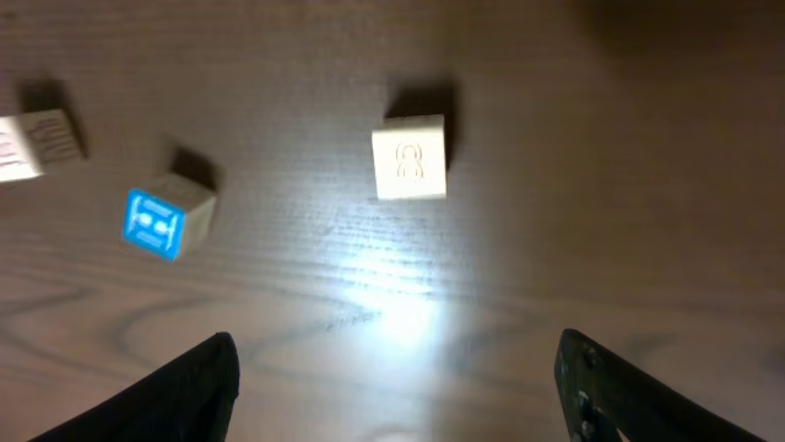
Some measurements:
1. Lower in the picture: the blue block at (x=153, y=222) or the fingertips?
The fingertips.
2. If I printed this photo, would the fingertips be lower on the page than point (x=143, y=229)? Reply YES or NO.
YES.
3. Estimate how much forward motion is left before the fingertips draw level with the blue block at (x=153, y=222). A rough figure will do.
Approx. 10 cm.
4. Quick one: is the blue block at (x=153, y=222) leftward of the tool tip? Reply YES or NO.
YES.
